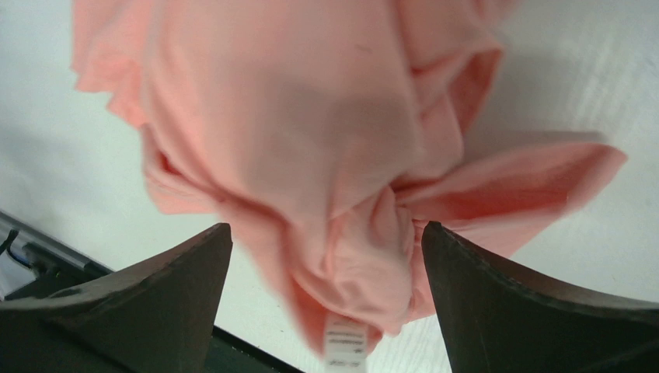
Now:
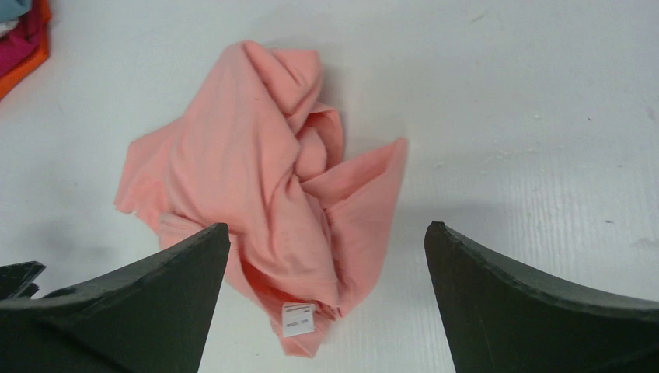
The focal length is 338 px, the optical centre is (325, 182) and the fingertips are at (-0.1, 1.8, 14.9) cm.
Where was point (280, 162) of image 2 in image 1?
[370, 177]
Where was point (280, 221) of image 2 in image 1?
[347, 246]
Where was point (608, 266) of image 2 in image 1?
out of view
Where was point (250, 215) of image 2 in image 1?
[302, 218]
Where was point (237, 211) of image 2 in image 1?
[278, 207]
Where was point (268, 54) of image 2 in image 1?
out of view
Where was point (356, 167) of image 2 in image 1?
[504, 172]
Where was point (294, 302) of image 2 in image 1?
[342, 324]
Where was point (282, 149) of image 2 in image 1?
[381, 158]
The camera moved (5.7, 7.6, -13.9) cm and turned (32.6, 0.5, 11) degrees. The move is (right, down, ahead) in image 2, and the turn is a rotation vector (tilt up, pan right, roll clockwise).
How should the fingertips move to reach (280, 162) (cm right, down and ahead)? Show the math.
Same point in image 1: (370, 177)
Lens distortion: small
Corrected for the turn = (370, 177) rotated by (-32.6, -0.5, -11) degrees = (393, 379)
Parallax in y = 379 - 162 = 217 px
Pixels from centre = 379 - 182 = 197 px
Depth = (focal length * move down - pixels from centre * move ahead) / parallax = (338 * 7.6 - 197 * (-13.9)) / 217 = (2568.8 - (-2738.3)) / 217 = 5307.1 / 217 = 24.5 cm
Right of the camera = (x - centre x) * depth / focal length = (280 - 325) * 24.5 / 338 = -3.3 cm
Down from the camera = (y - centre y) * depth / focal length = (162 - 182) * 24.5 / 338 = -1.4 cm
From the fingertips = (right, down, depth) - fingertips = (-3.3, -1.4, 24.5) - (-0.1, 1.8, 14.9) = (-3.2, -3.2, 9.6) cm
Would the fingertips close on that exact spot? no
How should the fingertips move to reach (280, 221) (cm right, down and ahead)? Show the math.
Same point in image 1: (347, 246)
Lens distortion: small
Corrected for the turn = (347, 246) rotated by (-32.6, -0.5, -11) degrees = (390, 491)
Parallax in y = 491 - 221 = 270 px
Pixels from centre = 491 - 182 = 309 px
Depth = (focal length * move down - pixels from centre * move ahead) / parallax = (338 * 7.6 - 309 * (-13.9)) / 270 = (2568.8 - (-4295.1)) / 270 = 6863.9 / 270 = 25.4 cm
Right of the camera = (x - centre x) * depth / focal length = (280 - 325) * 25.4 / 338 = -3.4 cm
Down from the camera = (y - centre y) * depth / focal length = (221 - 182) * 25.4 / 338 = 2.9 cm
From the fingertips = (right, down, depth) - fingertips = (-3.4, 2.9, 25.4) - (-0.1, 1.8, 14.9) = (-3.3, 1.1, 10.5) cm
Would the fingertips close on that exact spot? no
